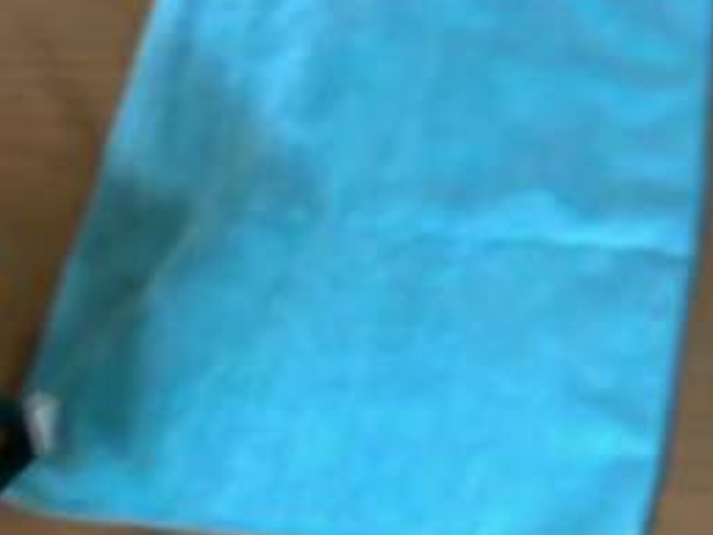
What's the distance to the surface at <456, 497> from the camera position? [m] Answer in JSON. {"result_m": 0.365}
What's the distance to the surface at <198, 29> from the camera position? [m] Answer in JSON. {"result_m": 0.500}
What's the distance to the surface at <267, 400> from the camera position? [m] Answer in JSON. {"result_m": 0.412}
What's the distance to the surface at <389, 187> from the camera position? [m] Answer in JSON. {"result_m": 0.426}
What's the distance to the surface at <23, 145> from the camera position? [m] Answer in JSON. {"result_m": 0.517}
